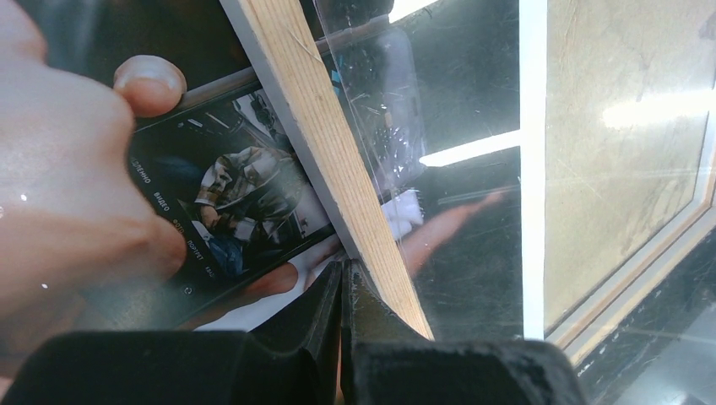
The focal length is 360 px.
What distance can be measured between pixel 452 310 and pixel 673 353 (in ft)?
1.50

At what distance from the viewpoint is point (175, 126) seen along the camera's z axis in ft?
0.37

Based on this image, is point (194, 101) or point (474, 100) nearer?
point (194, 101)

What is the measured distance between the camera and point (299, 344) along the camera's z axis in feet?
0.22

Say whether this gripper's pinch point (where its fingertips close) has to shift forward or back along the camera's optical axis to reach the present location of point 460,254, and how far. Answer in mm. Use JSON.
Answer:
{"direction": "forward", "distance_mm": 47}

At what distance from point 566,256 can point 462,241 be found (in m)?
0.12

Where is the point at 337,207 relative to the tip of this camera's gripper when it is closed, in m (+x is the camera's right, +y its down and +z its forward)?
(-0.002, -0.024, -0.013)

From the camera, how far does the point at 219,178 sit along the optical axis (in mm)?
123

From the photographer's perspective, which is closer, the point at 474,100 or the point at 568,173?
the point at 474,100

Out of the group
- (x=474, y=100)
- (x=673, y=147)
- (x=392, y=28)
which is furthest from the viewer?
(x=673, y=147)

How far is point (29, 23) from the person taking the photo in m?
0.09

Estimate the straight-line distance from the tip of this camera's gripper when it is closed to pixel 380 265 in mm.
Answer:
16

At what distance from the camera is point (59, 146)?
100 millimetres

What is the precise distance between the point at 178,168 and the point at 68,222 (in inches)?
1.35

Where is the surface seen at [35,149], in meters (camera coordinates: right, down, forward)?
(-0.090, -0.015, 0.098)

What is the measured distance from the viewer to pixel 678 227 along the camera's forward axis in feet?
1.13

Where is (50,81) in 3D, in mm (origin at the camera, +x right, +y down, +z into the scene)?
(-83, -33, 95)

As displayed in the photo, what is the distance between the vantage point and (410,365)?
0.104 ft

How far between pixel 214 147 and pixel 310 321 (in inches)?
2.71

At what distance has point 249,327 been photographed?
5.87 inches

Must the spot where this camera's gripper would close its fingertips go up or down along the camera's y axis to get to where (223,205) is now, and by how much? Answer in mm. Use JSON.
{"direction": "up", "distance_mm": 25}

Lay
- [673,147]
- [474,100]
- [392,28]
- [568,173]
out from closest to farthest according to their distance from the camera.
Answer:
[392,28]
[474,100]
[568,173]
[673,147]

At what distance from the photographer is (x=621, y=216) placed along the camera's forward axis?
0.28 m

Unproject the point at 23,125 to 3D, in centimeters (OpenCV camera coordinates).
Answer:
(-9.0, -2.1, 9.5)

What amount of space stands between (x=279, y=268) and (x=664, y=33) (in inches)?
10.71

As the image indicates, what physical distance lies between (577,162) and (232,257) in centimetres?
21.2

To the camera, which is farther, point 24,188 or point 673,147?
point 673,147
